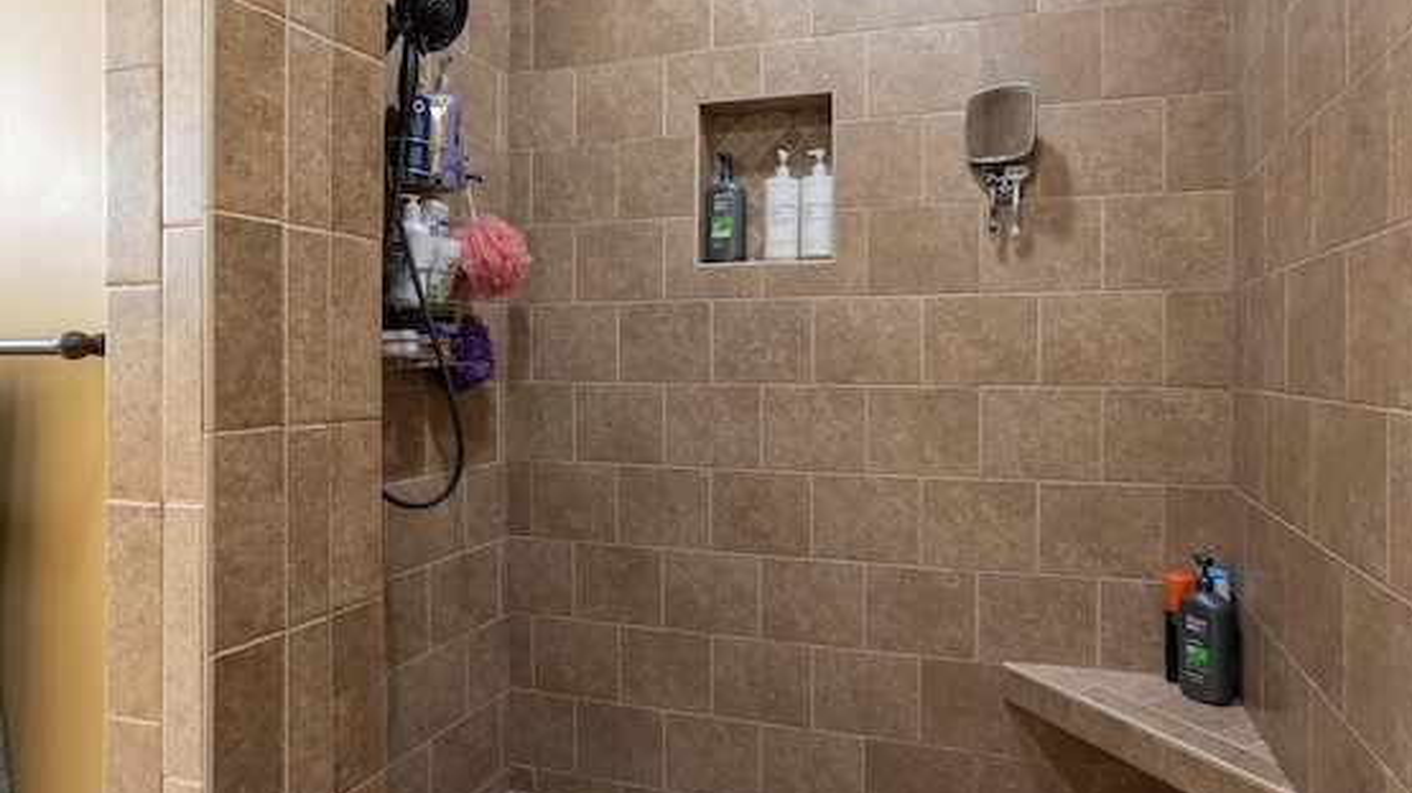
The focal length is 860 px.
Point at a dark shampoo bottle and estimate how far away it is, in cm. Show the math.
Location: (1206, 641)
Edge pixels: (1201, 554), (1211, 702)
Apparent span = √((1211 − 1201)² + (702 − 554)²) = 148 px
True span ≈ 25.4 cm
Distance = focal length × true span ÷ apparent span = 860 × 25.4 ÷ 148 = 147.6 cm
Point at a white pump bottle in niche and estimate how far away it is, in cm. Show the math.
Location: (816, 210)
Edge pixels: (814, 256), (819, 149)
Apparent span = √((819 − 814)² + (256 − 149)²) = 107 px
True span ≈ 21.9 cm
Distance = focal length × true span ÷ apparent span = 860 × 21.9 ÷ 107 = 176.0 cm
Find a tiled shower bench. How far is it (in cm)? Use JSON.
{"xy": [1166, 738], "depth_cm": 137.4}
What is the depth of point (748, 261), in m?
1.83
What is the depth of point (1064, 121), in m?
1.63
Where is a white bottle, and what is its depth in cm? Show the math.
Location: (414, 256)
Edge pixels: (409, 307), (416, 197)
Apparent span = √((416 − 409)² + (307 − 197)²) = 110 px
True span ≈ 19.3 cm
Distance = focal length × true span ÷ apparent span = 860 × 19.3 ÷ 110 = 150.9 cm
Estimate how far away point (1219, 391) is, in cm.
157.3
